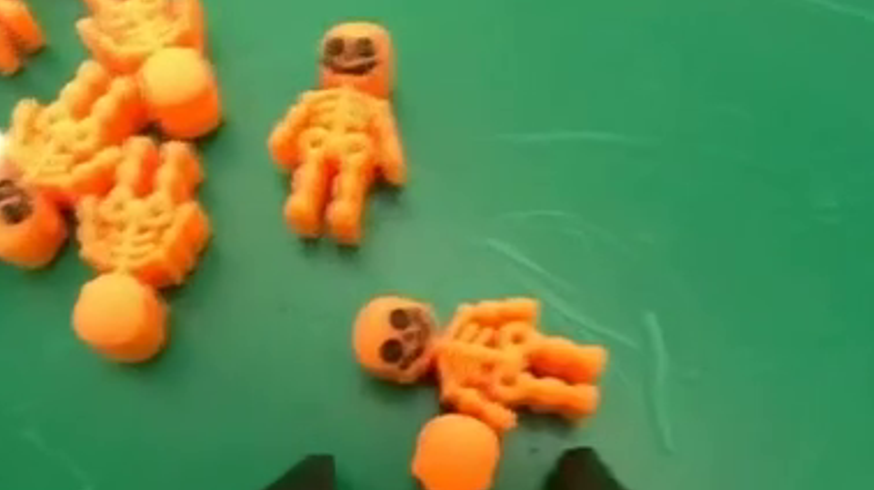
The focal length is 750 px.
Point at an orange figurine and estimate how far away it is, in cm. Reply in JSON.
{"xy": [331, 142], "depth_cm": 11.4}
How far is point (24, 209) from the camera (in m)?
0.12
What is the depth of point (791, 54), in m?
0.12
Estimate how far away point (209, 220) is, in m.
0.12
